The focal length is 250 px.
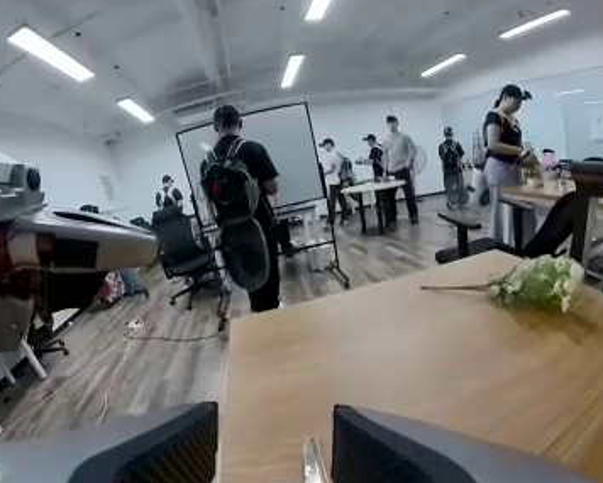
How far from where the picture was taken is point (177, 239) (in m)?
2.887

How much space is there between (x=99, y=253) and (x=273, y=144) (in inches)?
93.59

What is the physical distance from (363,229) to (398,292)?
3.775 meters

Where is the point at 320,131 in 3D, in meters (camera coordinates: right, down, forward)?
(0.458, -2.458, 5.665)

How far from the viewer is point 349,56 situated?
4.979 meters

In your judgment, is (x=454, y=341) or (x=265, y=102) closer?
(x=454, y=341)

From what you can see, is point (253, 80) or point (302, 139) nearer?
point (302, 139)

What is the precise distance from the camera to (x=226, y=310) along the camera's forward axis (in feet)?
8.133

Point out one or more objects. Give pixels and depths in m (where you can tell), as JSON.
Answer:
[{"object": "flower sprig", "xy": [542, 282]}, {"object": "tabletop", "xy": [493, 385], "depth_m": 0.277}]

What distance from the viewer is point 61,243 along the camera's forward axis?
0.417 feet

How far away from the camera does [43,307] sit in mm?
150

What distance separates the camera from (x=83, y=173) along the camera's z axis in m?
4.055

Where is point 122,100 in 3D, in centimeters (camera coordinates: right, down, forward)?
(-256.1, -222.1, 313.9)

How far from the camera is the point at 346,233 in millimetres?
4429

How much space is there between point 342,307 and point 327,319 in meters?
0.057

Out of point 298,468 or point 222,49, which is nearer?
point 298,468

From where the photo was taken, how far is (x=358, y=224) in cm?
486.1

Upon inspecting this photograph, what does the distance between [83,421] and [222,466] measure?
1853mm
